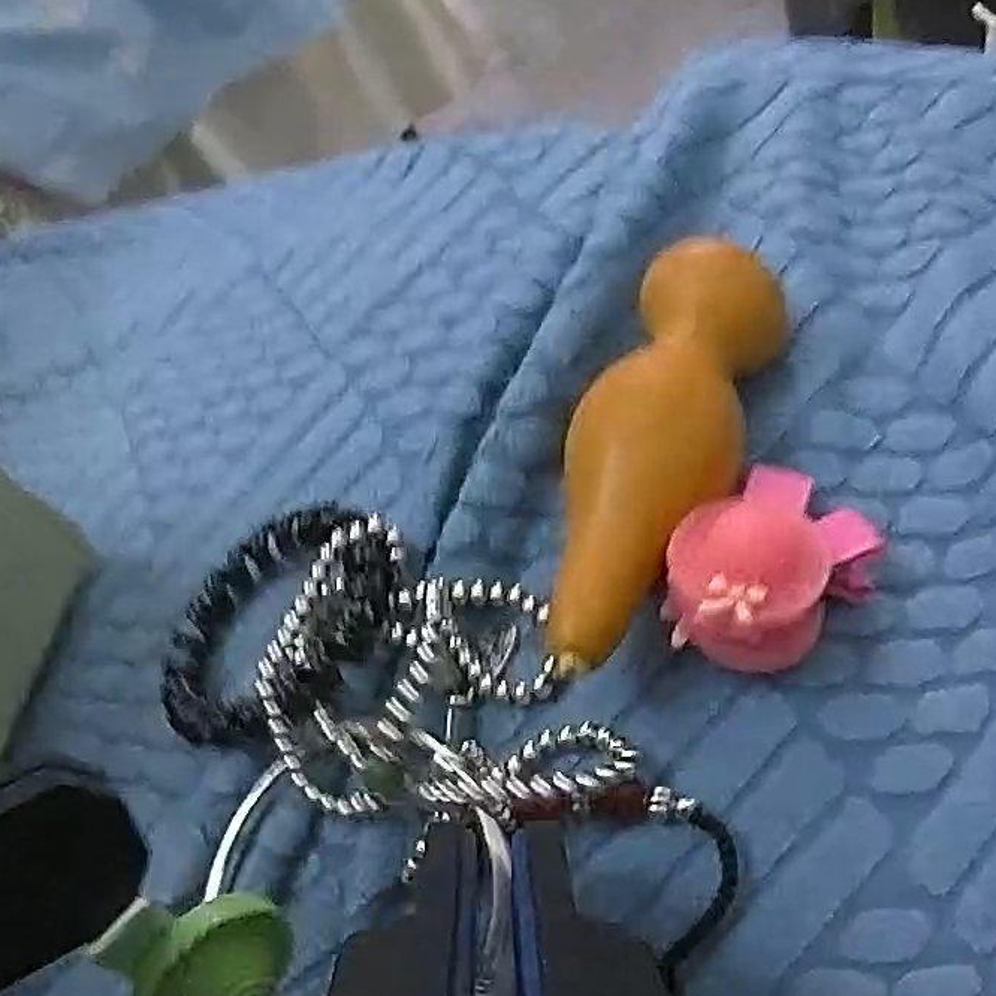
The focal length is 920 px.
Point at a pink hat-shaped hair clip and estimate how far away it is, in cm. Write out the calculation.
Pixel: (749, 563)
Edge pixels: (687, 645), (812, 517)
Apparent size = √((812 - 687)² + (645 - 517)²) = 179 px
Actual size ≈ 2.7 cm
Depth = focal length · actual size / apparent size = 920 · 2.7 / 179 = 13.9 cm
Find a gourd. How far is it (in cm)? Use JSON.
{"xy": [657, 426], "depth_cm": 14.2}
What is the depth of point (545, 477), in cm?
16.8
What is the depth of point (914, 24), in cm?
55.6
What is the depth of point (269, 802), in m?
0.161
